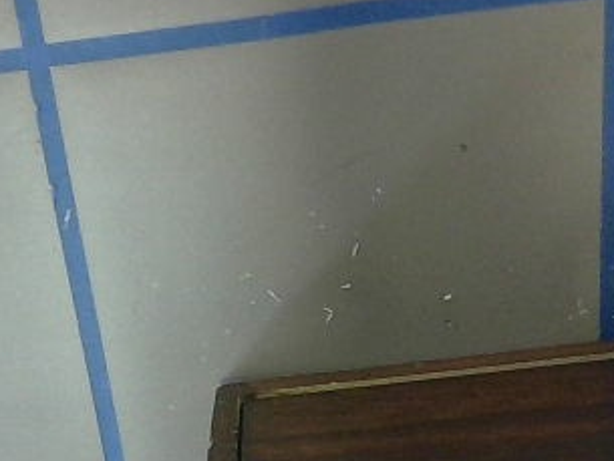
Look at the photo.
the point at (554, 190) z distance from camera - 42 centimeters.
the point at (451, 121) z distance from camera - 41 centimeters.
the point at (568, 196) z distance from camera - 42 centimeters.
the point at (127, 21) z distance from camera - 39 centimeters.
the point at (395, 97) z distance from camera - 41 centimeters.
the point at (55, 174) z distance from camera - 41 centimeters.
